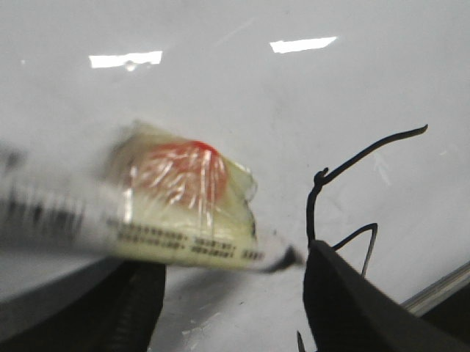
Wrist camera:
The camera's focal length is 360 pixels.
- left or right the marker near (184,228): Left
